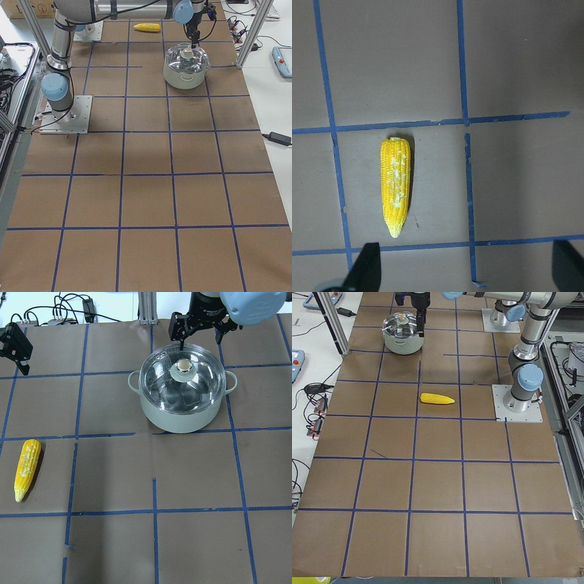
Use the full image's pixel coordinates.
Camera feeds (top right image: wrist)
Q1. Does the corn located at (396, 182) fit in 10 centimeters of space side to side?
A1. Yes.

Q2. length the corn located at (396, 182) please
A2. 18.4 centimeters.

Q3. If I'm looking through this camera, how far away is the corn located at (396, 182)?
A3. 47.6 centimeters.

